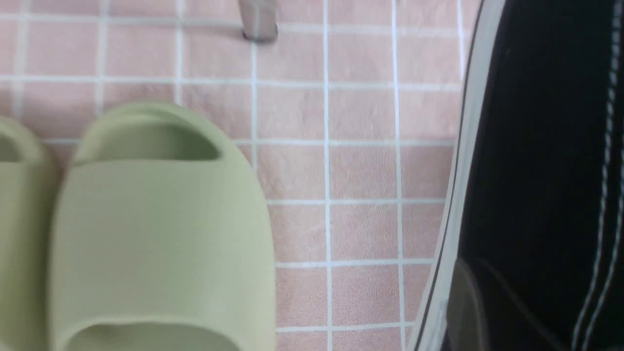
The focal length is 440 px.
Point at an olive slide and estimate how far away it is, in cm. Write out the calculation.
Pixel: (161, 234)
Edges: (52, 227), (270, 227)
Size in pixels = 270 - 52 = 218 px
Physical size: about 11.2 cm
Depth = focal length * physical size / size in pixels = 440 * 11.2 / 218 = 22.6 cm
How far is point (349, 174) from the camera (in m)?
0.290
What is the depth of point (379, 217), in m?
0.289
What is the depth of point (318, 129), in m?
0.291
